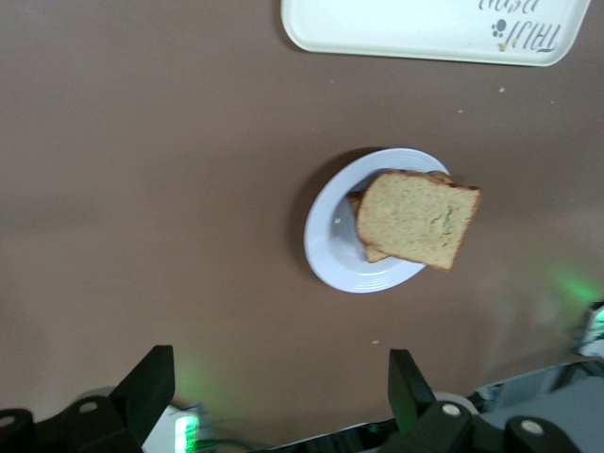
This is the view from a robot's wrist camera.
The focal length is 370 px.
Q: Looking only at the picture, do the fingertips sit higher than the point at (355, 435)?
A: yes
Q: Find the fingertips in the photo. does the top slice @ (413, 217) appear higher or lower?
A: higher
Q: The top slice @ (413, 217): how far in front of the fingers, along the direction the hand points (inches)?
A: 12 in
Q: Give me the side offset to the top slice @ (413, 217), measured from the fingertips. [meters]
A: right 0.14 m
